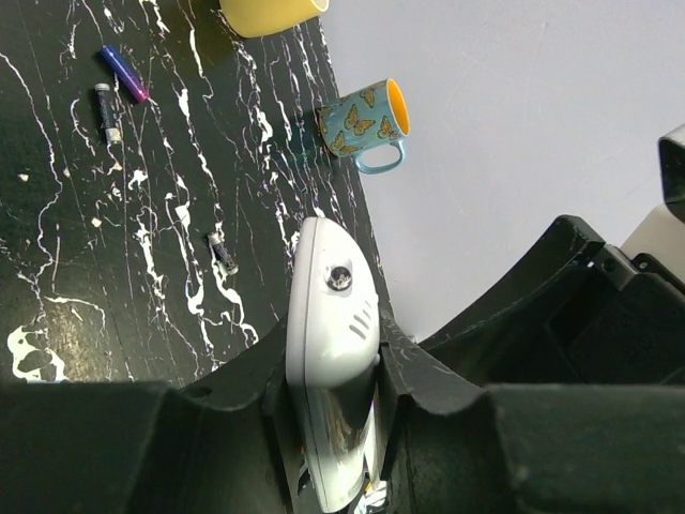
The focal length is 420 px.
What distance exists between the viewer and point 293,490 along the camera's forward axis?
10.1 cm

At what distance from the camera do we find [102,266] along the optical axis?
0.28 metres

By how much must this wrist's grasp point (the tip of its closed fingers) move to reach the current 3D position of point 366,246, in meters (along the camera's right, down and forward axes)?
(0.040, -0.043, 0.558)

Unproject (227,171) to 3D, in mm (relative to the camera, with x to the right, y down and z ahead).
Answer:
(-117, -89, 418)

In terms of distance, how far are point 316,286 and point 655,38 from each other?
74.9cm

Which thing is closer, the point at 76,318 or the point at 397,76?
the point at 76,318

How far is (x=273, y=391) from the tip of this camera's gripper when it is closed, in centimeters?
7.5

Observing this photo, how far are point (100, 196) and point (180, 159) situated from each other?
91mm

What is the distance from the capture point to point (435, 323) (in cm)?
80.5

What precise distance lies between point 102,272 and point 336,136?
0.41m

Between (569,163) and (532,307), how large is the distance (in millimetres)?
581

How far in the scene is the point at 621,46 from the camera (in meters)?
0.61

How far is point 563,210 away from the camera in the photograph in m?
0.68

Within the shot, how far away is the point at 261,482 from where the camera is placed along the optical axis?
0.07 metres

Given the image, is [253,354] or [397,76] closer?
[253,354]

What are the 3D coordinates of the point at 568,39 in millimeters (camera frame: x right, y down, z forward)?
(345, -340, 633)

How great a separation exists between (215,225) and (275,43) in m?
0.31

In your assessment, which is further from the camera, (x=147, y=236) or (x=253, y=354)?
(x=147, y=236)

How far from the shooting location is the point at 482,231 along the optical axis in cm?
73.6

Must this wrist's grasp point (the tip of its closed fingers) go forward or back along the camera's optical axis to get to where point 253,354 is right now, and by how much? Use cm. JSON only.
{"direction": "back", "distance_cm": 5.4}

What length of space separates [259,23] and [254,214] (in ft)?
0.71

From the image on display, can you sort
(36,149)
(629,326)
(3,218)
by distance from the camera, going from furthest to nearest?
(36,149), (3,218), (629,326)

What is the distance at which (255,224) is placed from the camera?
1.457ft

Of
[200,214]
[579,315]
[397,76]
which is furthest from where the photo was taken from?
[397,76]

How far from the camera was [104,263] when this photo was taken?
0.28 meters

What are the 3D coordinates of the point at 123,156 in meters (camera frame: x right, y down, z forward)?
(-0.168, -0.079, 0.315)

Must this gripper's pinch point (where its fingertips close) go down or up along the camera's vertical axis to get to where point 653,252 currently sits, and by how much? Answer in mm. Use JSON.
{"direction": "up", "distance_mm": 23}
